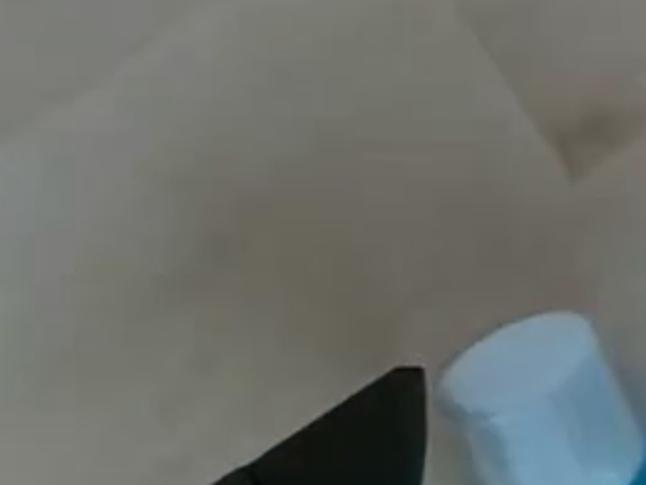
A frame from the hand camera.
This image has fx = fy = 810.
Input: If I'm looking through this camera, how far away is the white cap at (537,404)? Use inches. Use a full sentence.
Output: Looking through the camera, the white cap at (537,404) is about 3.6 in away.
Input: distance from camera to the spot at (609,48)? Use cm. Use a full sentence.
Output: Looking through the camera, the spot at (609,48) is about 10.4 cm away.
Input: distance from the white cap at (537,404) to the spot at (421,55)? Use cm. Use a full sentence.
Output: The estimated distance from the spot at (421,55) to the white cap at (537,404) is 4.7 cm.
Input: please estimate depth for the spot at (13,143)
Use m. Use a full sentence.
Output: In this image, the depth of the spot at (13,143) is roughly 0.109 m.
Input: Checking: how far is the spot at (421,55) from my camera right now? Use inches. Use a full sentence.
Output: Relative to the camera, the spot at (421,55) sits at a depth of 4.1 in.
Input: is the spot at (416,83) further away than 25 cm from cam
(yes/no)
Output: No.
